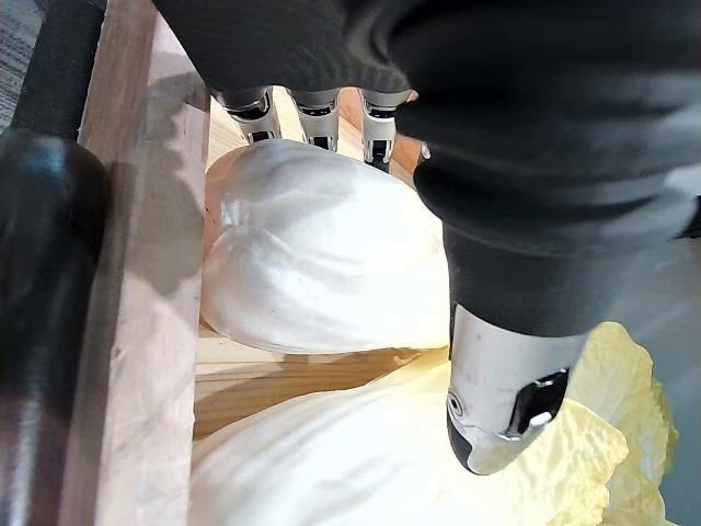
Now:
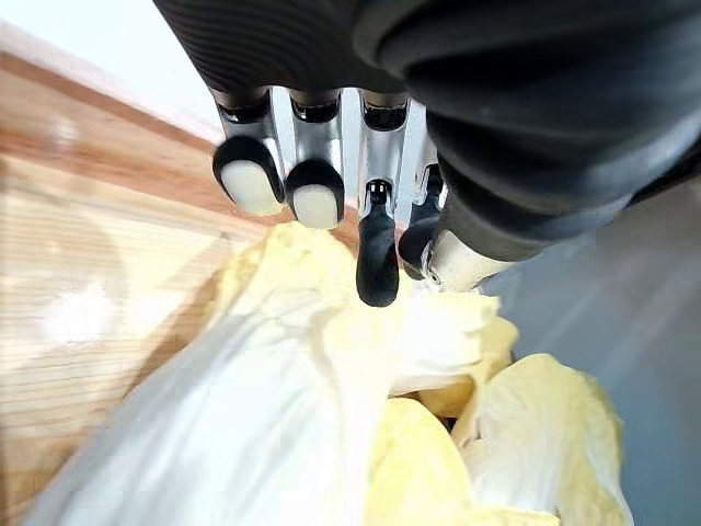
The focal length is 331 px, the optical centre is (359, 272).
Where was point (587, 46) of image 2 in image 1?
on the gripper
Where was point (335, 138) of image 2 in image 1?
moved
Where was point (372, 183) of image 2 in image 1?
moved
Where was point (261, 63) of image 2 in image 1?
on the gripper
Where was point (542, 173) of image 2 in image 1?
on the gripper
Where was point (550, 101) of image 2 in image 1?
on the gripper
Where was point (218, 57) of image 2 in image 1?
on the gripper
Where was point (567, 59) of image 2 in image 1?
on the gripper
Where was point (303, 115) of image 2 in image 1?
on the gripper
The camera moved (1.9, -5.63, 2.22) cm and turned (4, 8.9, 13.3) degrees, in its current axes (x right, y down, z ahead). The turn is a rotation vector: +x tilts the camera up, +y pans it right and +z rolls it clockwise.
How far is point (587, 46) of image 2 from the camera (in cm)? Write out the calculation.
Match in image 1: it moves with the camera, so can't triangulate
Estimated depth ≈ 4.0 cm
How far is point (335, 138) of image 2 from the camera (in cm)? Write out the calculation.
Match in image 1: it moved, so can't triangulate
Estimated depth ≈ 12.0 cm
